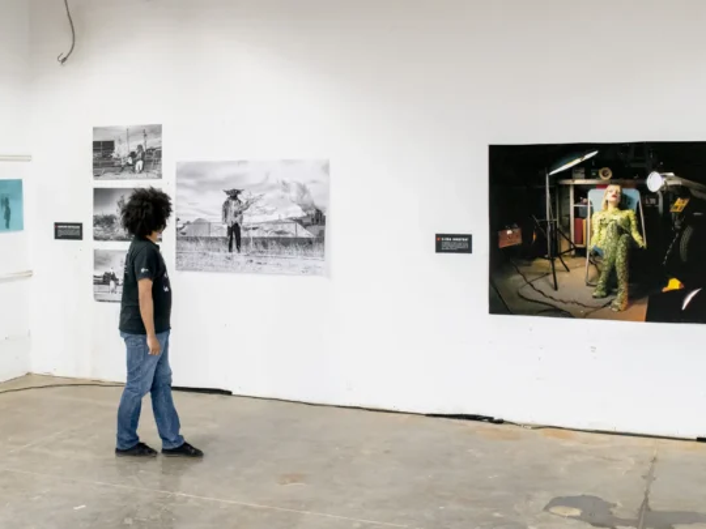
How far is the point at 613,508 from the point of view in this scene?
15.8 feet

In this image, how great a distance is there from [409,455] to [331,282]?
1.60m

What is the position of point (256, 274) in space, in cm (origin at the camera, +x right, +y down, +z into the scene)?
(-72, 8, 702)

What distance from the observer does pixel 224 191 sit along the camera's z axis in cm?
706

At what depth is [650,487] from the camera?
514 centimetres

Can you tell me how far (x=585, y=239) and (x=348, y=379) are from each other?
76.6 inches

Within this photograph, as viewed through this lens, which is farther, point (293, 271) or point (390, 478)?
point (293, 271)

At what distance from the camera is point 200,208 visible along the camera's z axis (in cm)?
714

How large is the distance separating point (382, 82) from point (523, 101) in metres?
0.99

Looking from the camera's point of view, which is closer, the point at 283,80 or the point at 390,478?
the point at 390,478

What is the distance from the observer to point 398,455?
570 centimetres

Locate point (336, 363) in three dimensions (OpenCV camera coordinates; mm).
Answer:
(-120, 724, 6842)

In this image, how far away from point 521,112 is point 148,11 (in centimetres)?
301

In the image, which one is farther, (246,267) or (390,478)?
(246,267)

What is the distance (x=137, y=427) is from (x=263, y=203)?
6.20 ft

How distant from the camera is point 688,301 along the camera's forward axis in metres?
5.99

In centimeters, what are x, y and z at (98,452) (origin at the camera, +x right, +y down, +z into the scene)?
(-156, 116, 569)

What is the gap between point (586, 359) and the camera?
6216 mm

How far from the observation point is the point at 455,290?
6.50 metres

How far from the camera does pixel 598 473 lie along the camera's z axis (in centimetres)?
538

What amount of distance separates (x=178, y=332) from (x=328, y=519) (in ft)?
9.84
